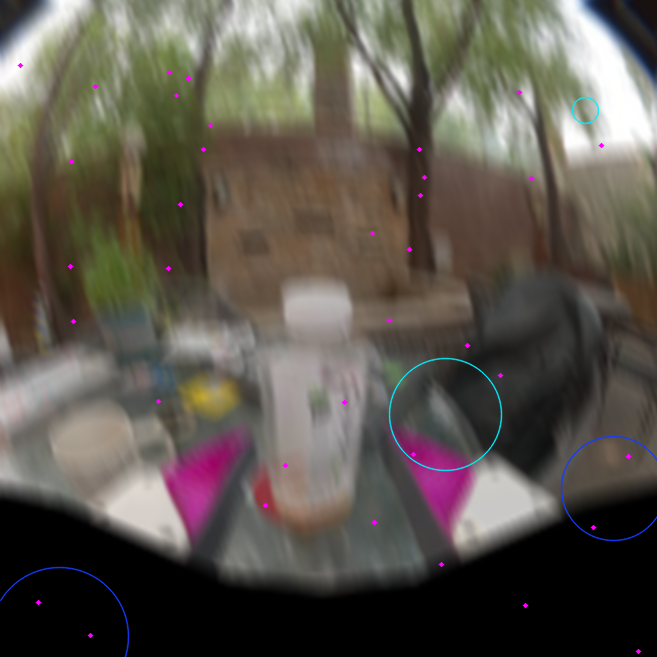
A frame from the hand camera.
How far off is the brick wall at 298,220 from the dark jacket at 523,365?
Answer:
approx. 3.18 m
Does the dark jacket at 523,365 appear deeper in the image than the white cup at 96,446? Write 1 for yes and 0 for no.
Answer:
1
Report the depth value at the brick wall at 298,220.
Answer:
approx. 3.25 m
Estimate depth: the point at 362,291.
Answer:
approx. 3.73 m
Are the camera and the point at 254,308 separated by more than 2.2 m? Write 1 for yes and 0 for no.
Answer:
1
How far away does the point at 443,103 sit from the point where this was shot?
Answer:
approx. 2.84 m
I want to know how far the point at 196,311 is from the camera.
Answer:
approx. 1.17 m
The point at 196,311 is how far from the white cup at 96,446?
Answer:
approx. 1.04 m
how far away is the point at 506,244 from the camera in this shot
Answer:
approx. 4.30 m
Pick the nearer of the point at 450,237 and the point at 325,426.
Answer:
the point at 325,426
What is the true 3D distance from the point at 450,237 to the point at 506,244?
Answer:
approx. 1.40 m
